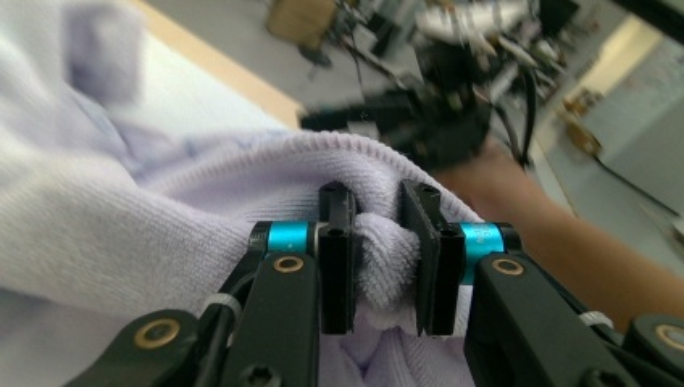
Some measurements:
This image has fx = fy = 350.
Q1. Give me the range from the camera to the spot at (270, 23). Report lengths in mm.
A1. 2553mm.

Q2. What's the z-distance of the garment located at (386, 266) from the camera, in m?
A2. 0.086m.

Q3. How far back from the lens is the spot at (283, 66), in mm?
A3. 2259mm.

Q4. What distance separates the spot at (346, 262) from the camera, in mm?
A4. 78mm.

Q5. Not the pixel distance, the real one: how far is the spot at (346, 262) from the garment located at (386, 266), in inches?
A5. 0.5in.

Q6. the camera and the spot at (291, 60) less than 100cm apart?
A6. No.

